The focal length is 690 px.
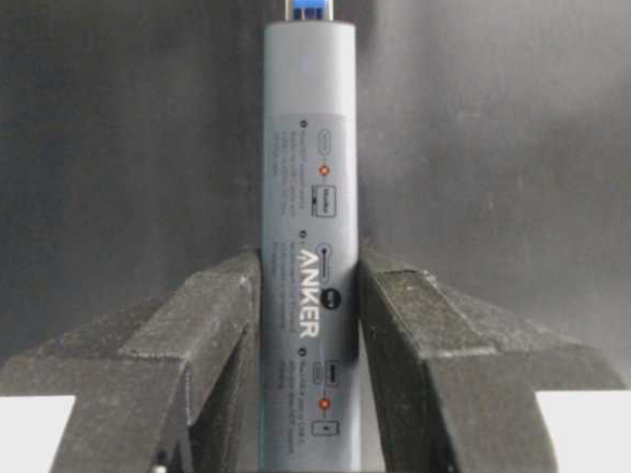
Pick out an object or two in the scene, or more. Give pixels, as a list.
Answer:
- hub [311,245]

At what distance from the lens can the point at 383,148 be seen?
0.225 m

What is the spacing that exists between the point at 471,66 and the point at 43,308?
15.5 centimetres

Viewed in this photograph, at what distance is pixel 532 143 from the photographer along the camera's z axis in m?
0.227

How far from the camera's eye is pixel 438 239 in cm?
22.5

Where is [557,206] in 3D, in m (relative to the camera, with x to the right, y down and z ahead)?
(0.079, -0.010, 0.225)

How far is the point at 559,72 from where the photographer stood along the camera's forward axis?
0.226 metres

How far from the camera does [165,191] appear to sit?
0.215 m

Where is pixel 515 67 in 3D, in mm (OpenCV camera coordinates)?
(65, -55, 226)

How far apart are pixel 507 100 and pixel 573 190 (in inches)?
1.44

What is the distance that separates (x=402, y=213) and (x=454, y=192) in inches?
0.72

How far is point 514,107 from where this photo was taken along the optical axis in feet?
0.744

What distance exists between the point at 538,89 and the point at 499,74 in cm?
1.4

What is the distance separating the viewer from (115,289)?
21.2 cm

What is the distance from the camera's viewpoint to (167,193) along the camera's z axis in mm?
215
